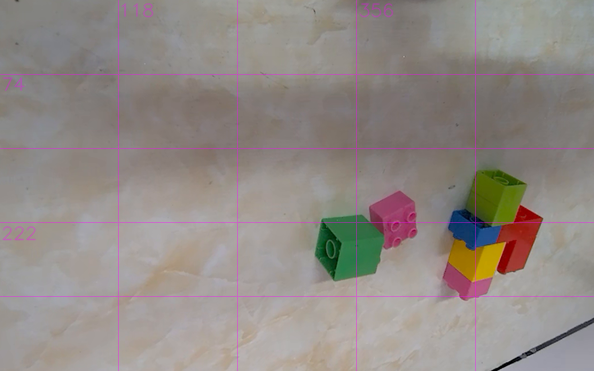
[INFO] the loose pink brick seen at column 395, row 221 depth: 31.0 cm
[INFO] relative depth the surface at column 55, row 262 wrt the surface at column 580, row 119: -17.5 cm
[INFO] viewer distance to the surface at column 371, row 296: 37.1 cm
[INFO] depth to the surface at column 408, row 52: 27.1 cm
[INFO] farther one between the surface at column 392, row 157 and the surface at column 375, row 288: The surface at column 375, row 288
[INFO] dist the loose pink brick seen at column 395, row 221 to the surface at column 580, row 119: 26.3 cm
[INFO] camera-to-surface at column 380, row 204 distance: 31.8 cm
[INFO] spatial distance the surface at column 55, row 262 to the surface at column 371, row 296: 25.9 cm
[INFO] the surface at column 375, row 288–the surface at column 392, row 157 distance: 12.5 cm
